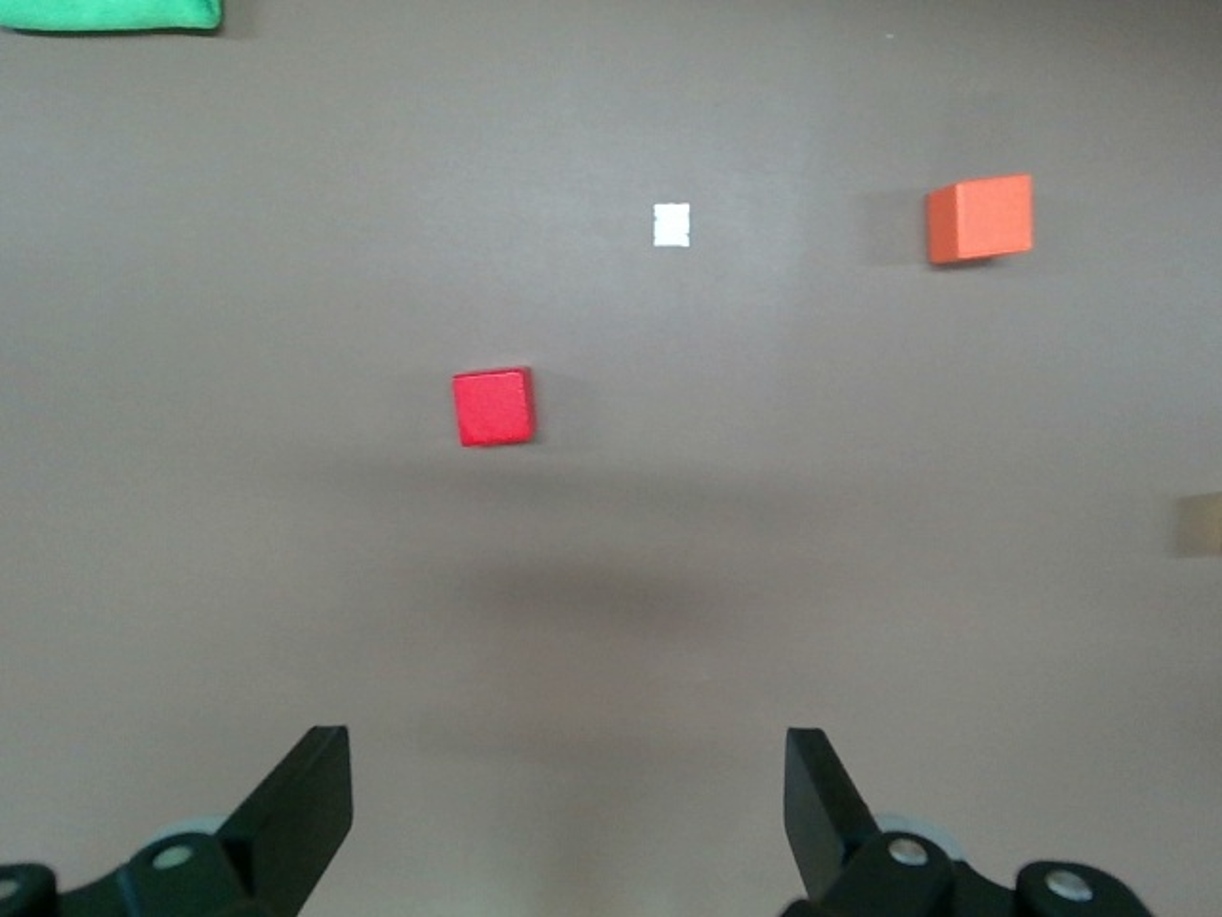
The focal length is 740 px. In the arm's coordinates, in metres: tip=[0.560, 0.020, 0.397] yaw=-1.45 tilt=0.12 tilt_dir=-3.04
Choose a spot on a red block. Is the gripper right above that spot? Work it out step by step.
Red block: at (493, 400)
Spot straight below the gripper: (604, 436)
Gap right in the image: about -0.075 m
Gap up in the image: about 0.035 m
Image right, in the arm's axes = (cos(yaw), sin(yaw)) = (cos(-1.45), sin(-1.45)) = (0.121, -0.993)
Image up, in the arm's axes = (-sin(yaw), cos(yaw)) = (0.993, 0.121)
Move = gap right * image right + gap up * image up = -0.075 * (0.121, -0.993) + 0.035 * (0.993, 0.121) = (0.026, 0.079) m
Goal = tip + move = (0.560, 0.020) + (0.026, 0.079) = (0.586, 0.099) m
Distance to move = sqrt(0.026^2 + 0.079^2) = 0.083 m
Lined up (within 0.02 m)? 0.083 >= 0.02, so no
